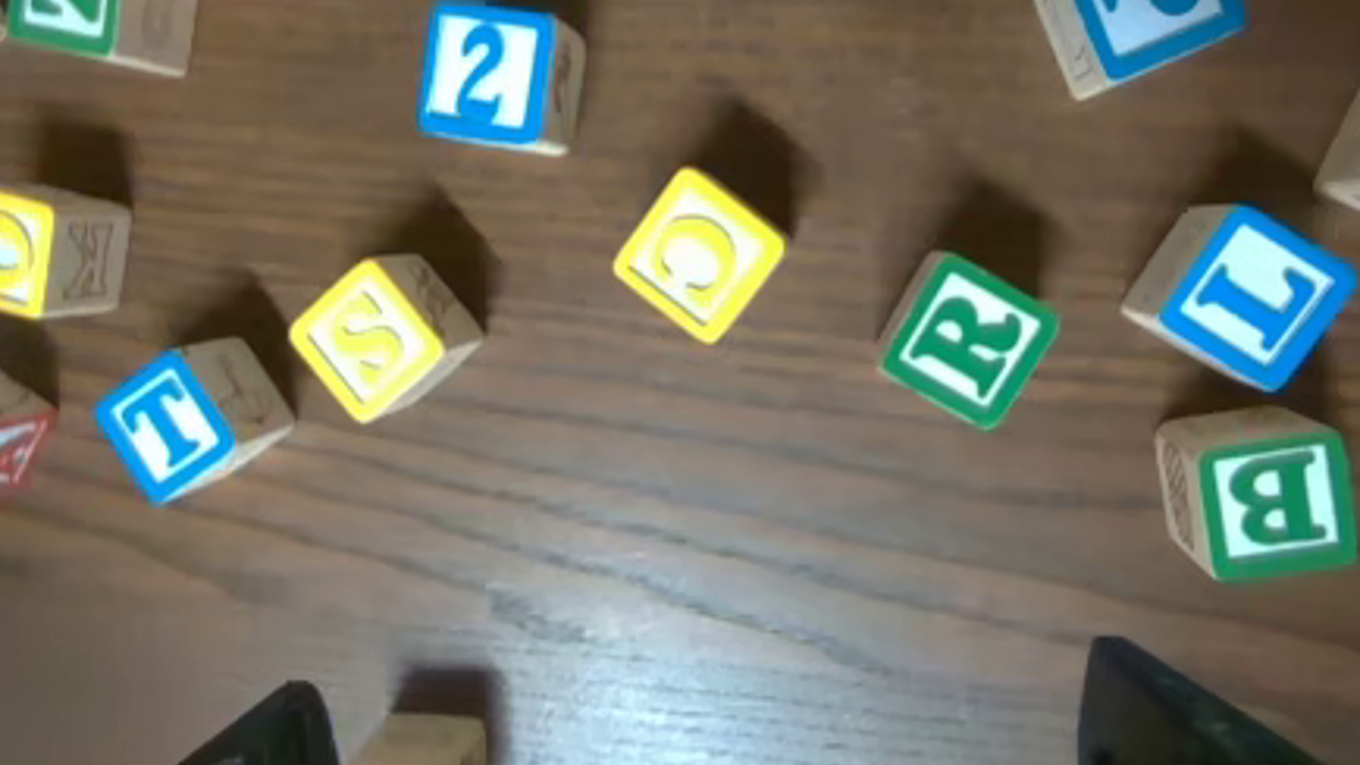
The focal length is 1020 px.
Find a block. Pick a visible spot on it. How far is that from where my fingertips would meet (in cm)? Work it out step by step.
Where the fingertips would meet: at (673, 745), depth ≈ 9.5 cm
Block: at (1239, 296), depth ≈ 21.4 cm
Forward = object depth - fingertip depth = 21.4 - 9.5 = 11.9 cm
Right of the fingertips ≈ 11.9 cm
Down from the fingertips ≈ -5.1 cm
Total distance = sqrt(forward^2 + right^2 + down^2) = sqrt(11.9^2 + 11.9^2 + (-5.1)^2) = 17.6 cm
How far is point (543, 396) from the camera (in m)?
0.272
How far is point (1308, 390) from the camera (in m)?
0.242
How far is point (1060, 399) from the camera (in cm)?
25.2
